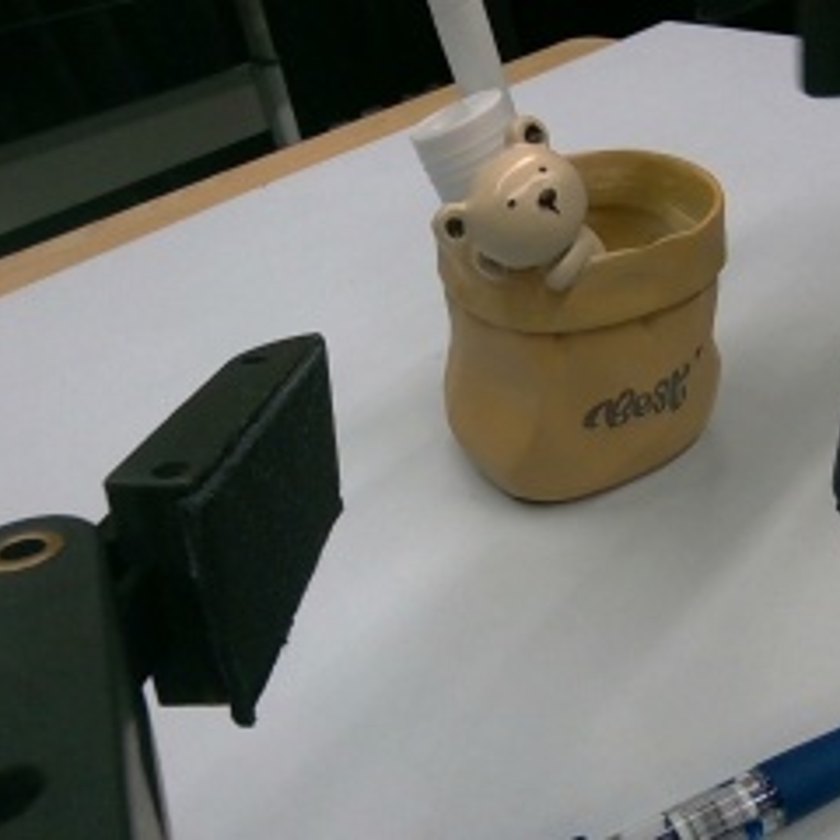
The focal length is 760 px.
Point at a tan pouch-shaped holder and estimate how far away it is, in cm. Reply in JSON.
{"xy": [582, 365], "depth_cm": 19.6}
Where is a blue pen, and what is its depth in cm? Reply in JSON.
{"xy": [796, 782], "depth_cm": 15.0}
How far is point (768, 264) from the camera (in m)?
0.326
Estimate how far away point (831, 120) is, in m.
0.443
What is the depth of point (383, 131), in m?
0.548
